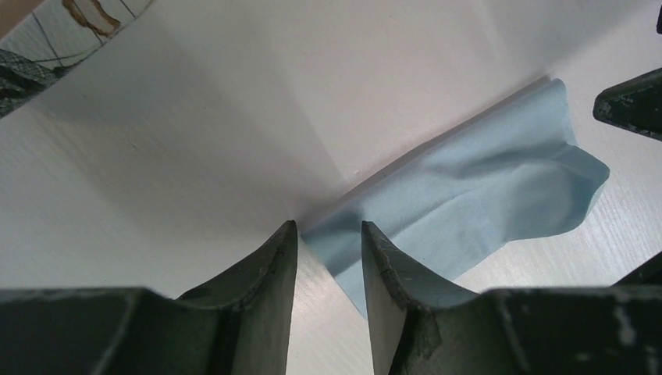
Q1. How far is the cloth at <484, 196> from where the picture was taken? Reply in plain English.
A1. Seen from the camera, the cloth at <484, 196> lies at a depth of 16.1 cm.

Q2. Does the spot at <268, 26> lie farther from the camera than the spot at <348, 334>?
A2. no

Q3. How far is the spot at <94, 256> from where the picture was taken? Reply in plain English.
A3. The spot at <94, 256> is at a depth of 14.3 cm.

Q4. What's the depth to the spot at <568, 137>? Reply in plain English.
A4. From where the picture was taken, the spot at <568, 137> is about 16.2 cm away.

